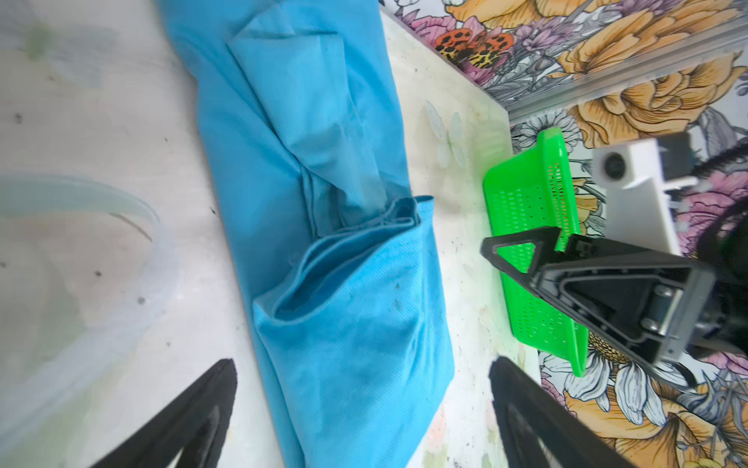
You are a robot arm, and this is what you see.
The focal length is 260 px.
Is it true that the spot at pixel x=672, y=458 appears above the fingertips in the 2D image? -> No.
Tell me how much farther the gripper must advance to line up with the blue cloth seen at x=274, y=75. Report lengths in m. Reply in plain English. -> The axial distance from the jaws to the blue cloth seen at x=274, y=75 is 0.120 m.
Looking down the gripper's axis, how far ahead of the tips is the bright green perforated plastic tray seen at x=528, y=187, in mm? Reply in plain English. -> To be level with the bright green perforated plastic tray seen at x=528, y=187, the gripper must still advance 305 mm.
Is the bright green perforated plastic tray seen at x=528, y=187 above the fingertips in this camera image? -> Yes.
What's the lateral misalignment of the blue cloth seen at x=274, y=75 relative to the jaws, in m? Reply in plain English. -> To be in line with the blue cloth seen at x=274, y=75, the fingertips should slide 0.056 m left.
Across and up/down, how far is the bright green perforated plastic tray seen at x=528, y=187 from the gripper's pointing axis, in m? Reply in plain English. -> To center the bright green perforated plastic tray seen at x=528, y=187 on the tool axis, the gripper moves 0.238 m right and 0.038 m down.
